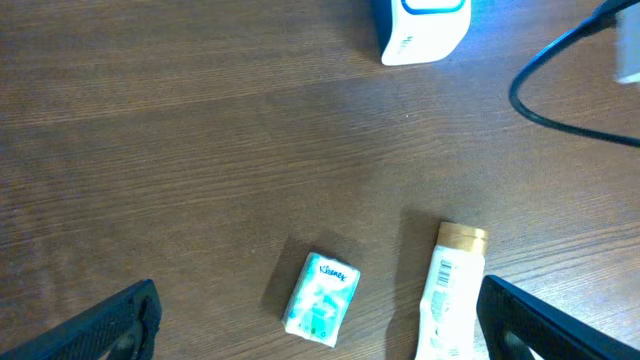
what depth is the spot at pixel (x=164, y=197) at ~320 millimetres
Need depth of the spot at pixel (x=361, y=56) from the camera. ~379 millimetres
Given the spot at pixel (x=304, y=301) and the spot at pixel (x=515, y=155), return the one farther from the camera. the spot at pixel (x=515, y=155)
Say the depth of the spot at pixel (x=506, y=16). ~427 millimetres
Which has the larger depth value, the spot at pixel (x=493, y=317) or the spot at pixel (x=88, y=239)? the spot at pixel (x=88, y=239)
